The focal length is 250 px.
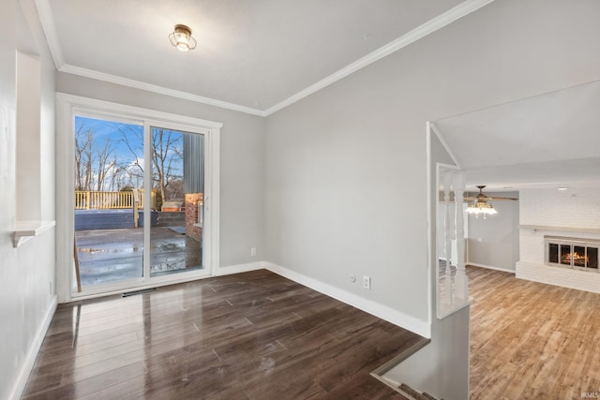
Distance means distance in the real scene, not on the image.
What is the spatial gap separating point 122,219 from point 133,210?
0.17 metres

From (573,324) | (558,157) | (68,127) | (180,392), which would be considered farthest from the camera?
(573,324)

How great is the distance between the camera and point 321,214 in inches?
124

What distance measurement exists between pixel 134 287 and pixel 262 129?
288 cm

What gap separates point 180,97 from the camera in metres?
3.42

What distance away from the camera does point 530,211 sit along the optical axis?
250 inches

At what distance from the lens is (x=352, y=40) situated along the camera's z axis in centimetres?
226

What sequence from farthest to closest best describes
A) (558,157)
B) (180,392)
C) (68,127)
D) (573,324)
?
(573,324)
(68,127)
(558,157)
(180,392)

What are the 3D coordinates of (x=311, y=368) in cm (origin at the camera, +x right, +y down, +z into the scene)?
(8, 116, 172)

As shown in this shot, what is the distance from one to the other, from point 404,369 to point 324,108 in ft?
8.90

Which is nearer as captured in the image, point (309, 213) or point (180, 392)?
point (180, 392)

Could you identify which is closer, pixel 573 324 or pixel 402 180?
pixel 402 180

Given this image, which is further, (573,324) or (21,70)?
(573,324)

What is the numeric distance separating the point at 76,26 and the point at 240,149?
85.0 inches

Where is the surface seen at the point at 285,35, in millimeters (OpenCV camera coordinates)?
(-126, -1434, 2180)

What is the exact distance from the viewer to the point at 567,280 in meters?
5.61

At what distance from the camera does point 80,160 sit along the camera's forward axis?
2943 millimetres

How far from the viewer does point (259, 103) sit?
12.3ft

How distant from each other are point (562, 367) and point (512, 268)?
464 cm

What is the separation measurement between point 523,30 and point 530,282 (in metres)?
6.76

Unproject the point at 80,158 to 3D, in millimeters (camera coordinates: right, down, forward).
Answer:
(-2582, -484, 2945)

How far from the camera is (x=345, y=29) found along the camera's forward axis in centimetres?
211

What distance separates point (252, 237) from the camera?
4.05 metres
